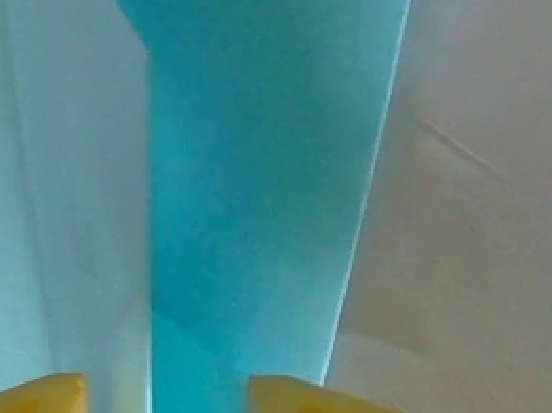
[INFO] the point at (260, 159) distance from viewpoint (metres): 0.106
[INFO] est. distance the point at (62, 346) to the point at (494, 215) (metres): 0.065
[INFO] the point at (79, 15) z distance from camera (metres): 0.114
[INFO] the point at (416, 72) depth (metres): 0.097
